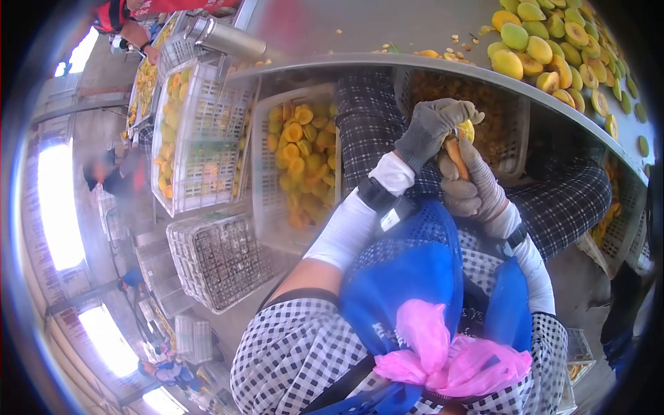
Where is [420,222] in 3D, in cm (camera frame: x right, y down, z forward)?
(9.6, 1.2, 24.3)

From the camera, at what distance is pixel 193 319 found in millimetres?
1599

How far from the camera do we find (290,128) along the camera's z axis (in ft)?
2.073

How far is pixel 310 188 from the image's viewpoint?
77.0cm

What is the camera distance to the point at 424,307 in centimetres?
13.1

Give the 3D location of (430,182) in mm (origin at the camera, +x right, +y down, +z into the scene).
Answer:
(169, -57, 376)

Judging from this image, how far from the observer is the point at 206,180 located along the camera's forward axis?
0.639 metres

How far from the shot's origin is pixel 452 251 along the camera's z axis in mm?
220

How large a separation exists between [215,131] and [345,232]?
1.946ft

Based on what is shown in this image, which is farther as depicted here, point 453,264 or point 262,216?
point 262,216

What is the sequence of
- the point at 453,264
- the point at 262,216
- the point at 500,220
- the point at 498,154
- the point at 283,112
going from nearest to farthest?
1. the point at 453,264
2. the point at 500,220
3. the point at 498,154
4. the point at 283,112
5. the point at 262,216

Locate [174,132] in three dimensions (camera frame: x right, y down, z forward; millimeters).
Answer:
(-602, -291, 550)

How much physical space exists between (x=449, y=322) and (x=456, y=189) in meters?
0.174

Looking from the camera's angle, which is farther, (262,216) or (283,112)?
(262,216)

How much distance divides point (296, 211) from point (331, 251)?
57.0 centimetres

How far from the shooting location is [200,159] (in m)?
0.584

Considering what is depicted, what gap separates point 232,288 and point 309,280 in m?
0.652

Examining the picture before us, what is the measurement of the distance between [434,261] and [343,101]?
1.099ft

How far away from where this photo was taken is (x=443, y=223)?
0.245 metres

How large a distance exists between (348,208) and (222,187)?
0.627 meters

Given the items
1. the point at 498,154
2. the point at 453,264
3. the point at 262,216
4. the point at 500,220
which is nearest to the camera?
the point at 453,264

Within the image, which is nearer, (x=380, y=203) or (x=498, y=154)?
(x=380, y=203)

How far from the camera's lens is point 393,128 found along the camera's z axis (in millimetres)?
373
